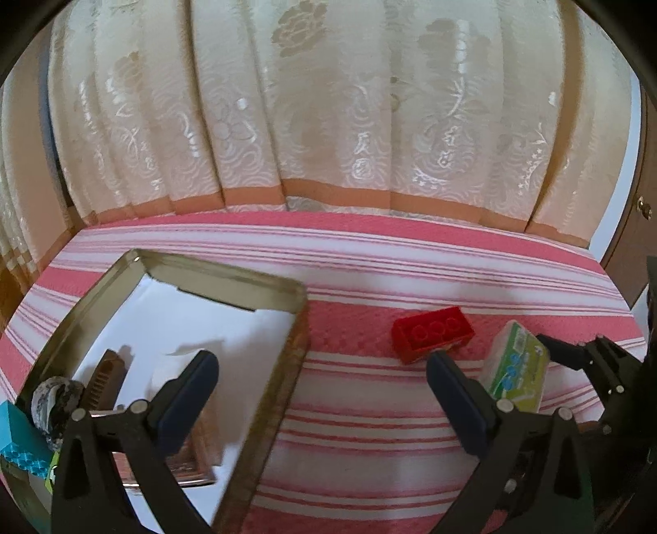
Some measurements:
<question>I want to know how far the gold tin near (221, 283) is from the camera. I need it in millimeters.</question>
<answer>194 millimeters.</answer>
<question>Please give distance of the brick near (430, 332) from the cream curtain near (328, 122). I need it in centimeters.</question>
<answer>26.3 centimeters.</answer>
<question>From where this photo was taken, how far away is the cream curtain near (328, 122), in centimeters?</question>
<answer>26.7 centimeters.</answer>
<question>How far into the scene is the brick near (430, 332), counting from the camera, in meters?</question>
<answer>0.174 meters.</answer>
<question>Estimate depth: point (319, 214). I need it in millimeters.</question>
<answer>343 millimeters.</answer>
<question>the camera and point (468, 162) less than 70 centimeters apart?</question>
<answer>Yes.</answer>
